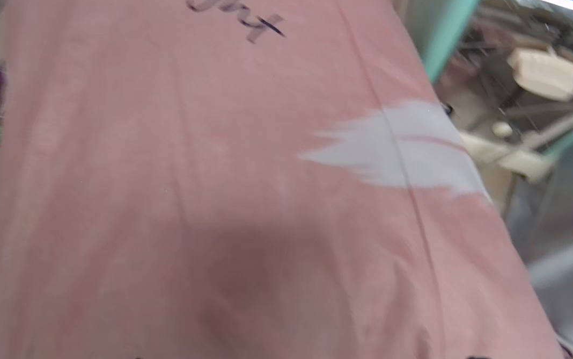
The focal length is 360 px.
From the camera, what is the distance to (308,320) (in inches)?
6.61

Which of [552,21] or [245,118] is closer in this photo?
[245,118]

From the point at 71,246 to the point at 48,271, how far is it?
0.016m

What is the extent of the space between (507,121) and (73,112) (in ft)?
1.125

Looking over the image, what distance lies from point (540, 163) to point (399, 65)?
0.214 m

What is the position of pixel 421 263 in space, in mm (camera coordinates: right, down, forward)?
(67, 39, 175)

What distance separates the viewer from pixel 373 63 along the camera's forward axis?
21.9 cm

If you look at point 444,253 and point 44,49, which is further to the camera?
point 44,49

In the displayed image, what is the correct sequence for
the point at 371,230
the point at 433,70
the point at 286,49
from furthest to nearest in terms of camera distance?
the point at 433,70 > the point at 286,49 > the point at 371,230

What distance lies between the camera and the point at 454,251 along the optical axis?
183mm

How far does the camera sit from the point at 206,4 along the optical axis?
0.734 ft

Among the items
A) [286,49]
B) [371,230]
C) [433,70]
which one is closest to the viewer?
[371,230]

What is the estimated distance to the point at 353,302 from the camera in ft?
0.554

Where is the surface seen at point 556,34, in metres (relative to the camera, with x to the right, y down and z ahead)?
(0.193, -0.097, 0.252)

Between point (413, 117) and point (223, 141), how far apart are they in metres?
0.109

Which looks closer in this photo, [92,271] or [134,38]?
[92,271]

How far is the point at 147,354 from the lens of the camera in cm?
16.9

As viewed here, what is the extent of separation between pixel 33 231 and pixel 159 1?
143mm

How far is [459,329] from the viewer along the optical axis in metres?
0.170

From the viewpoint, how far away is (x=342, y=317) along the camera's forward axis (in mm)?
167

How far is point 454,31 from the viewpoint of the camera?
10.87 inches

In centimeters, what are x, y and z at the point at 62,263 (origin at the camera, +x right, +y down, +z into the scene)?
(-11.3, 4.0, 18.6)

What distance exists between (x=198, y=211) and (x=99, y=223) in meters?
0.052
